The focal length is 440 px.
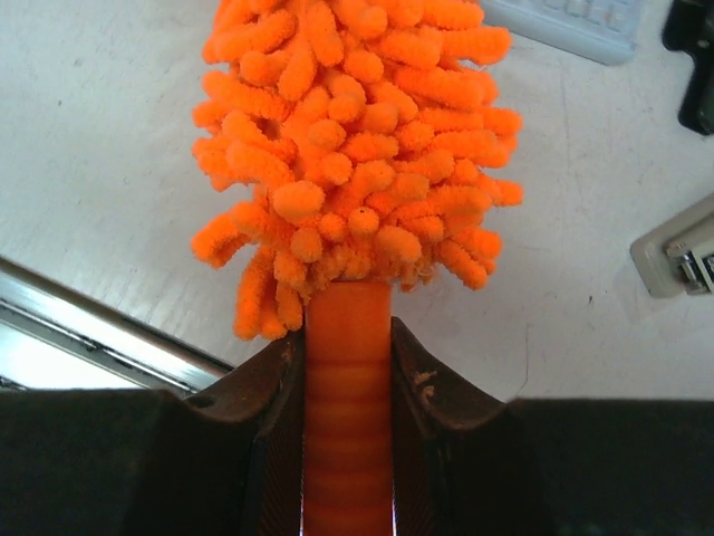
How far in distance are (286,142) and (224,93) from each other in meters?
0.019

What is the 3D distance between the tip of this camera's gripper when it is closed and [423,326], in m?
0.068

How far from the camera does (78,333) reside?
0.189 m

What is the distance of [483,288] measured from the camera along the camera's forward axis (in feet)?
0.694

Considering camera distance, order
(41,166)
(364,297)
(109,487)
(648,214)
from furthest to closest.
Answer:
(648,214)
(41,166)
(364,297)
(109,487)

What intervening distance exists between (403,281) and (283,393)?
5.2 cm

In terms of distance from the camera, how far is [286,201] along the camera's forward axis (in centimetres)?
10.2

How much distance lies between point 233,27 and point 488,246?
85mm

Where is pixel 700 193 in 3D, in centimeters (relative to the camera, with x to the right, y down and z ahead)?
(17.8, -4.1, 22.6)

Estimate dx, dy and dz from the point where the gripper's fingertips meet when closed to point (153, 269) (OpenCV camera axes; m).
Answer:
(-0.087, -0.019, 0.042)

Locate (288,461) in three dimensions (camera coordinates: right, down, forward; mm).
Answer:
(-13, 37, 87)

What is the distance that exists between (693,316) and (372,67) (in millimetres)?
222

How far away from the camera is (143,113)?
0.620 feet

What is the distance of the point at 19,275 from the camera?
18.4 centimetres

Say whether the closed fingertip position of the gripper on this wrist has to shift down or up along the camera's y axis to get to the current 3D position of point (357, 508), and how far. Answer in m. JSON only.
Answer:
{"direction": "down", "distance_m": 0.044}

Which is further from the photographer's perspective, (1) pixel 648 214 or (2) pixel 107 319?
(1) pixel 648 214

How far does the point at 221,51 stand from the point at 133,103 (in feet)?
0.348

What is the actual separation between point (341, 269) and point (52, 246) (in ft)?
0.473

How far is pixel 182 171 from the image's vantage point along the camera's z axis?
19.2 centimetres

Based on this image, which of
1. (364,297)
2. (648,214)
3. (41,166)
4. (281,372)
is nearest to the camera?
(281,372)

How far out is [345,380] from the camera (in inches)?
4.65

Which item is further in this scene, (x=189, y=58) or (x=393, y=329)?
(x=189, y=58)

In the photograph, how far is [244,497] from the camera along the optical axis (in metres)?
0.061

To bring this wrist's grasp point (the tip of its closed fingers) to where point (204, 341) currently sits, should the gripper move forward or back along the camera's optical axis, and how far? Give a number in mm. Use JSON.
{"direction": "forward", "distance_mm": 46}

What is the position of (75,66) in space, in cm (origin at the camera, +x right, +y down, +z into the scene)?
(-11.9, -8.7, 18.5)

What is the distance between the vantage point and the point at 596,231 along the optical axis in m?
0.219

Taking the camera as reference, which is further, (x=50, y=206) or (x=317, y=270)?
(x=50, y=206)
